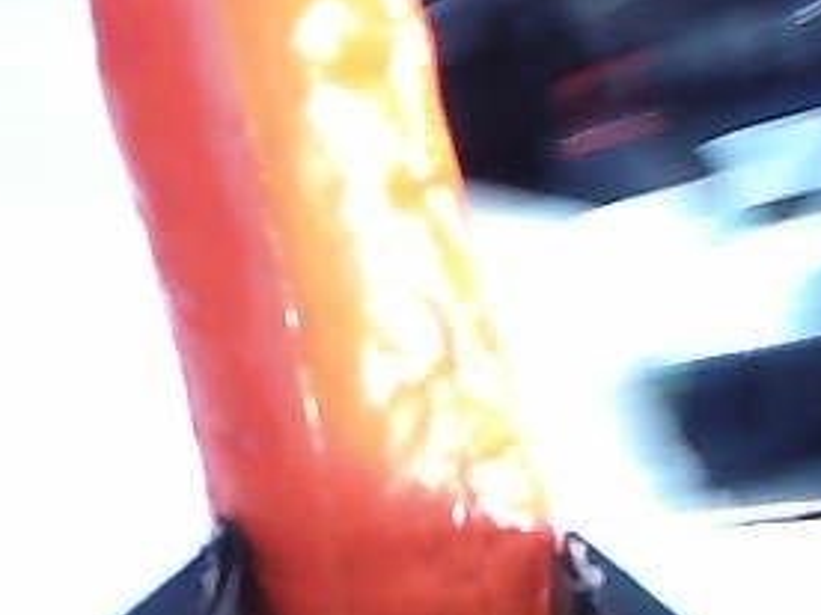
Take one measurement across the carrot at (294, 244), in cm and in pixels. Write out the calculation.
True size ~ 2.9 cm
Opposite edges: (163, 275), (464, 206)
Size in the image = sqrt((464 - 163)**2 + (275 - 206)**2) = 309 px
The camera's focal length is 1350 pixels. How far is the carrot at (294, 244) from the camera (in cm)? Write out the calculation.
Distance = focal length * true size / size in the image = 1350 * 2.9 / 309 = 12.7 cm
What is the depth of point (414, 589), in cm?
12.4
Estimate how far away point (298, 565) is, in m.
0.12
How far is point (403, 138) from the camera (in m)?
0.12
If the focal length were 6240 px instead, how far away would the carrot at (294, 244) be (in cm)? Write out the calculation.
Distance = focal length * true size / size in the image = 6240 * 2.9 / 309 = 58.6 cm
